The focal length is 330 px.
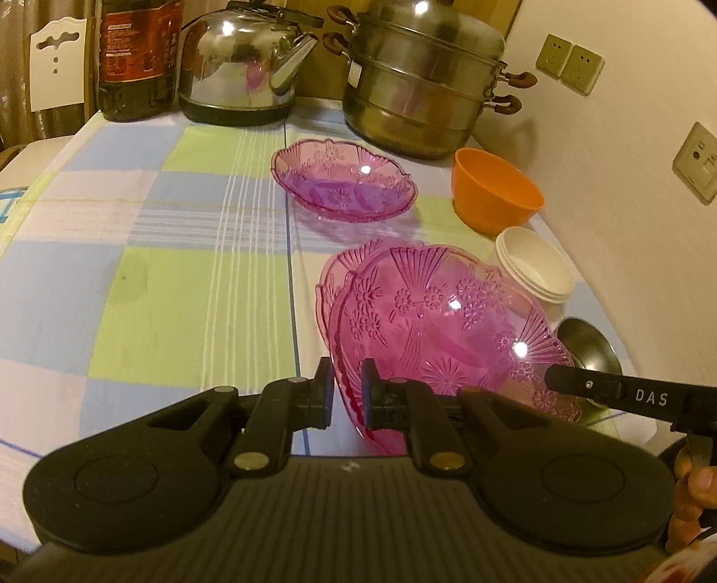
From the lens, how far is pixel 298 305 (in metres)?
0.306

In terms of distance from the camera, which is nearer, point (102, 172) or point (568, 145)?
point (102, 172)

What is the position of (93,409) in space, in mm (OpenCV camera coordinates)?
(-195, 93, 186)

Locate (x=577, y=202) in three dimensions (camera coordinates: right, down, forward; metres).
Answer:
(0.397, -0.148, 0.475)

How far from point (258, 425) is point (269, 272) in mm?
259

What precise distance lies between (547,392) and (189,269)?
323mm

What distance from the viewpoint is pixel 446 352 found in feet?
0.735

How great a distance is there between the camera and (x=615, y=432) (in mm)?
285

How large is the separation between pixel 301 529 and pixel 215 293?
0.276 m

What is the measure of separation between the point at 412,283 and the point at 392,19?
440 millimetres

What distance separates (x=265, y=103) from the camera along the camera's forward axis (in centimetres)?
49.2

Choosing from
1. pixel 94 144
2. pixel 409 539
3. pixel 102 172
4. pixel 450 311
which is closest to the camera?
pixel 409 539

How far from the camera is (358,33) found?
0.454m

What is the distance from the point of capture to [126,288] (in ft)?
0.864

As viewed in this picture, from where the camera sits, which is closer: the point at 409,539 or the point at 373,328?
the point at 409,539

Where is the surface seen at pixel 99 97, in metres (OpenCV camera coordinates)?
(-0.457, -0.344, 0.403)

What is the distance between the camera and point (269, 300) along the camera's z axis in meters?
0.301

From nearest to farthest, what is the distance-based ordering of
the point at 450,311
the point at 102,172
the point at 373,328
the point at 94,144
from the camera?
the point at 373,328, the point at 450,311, the point at 102,172, the point at 94,144

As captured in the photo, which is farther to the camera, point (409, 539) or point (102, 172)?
point (102, 172)

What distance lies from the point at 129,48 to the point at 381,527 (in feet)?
2.070

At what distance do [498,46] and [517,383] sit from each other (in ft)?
1.730

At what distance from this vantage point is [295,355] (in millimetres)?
271

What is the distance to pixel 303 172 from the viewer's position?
0.429m
